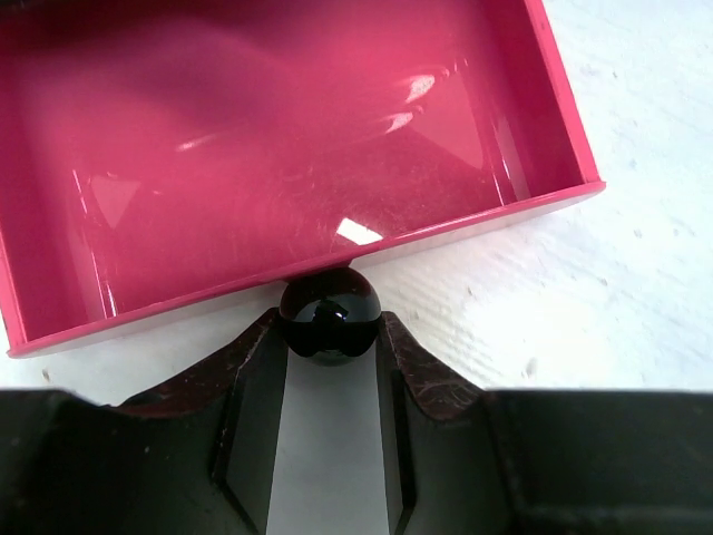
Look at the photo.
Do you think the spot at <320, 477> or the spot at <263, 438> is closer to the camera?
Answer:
Pretty sure it's the spot at <263, 438>.
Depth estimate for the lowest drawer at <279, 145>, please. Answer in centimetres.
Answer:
It's about 16.4 cm away.
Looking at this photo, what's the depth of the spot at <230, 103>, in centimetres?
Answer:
I'd estimate 16.6 cm.
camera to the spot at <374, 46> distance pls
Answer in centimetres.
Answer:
16.8 cm, roughly.
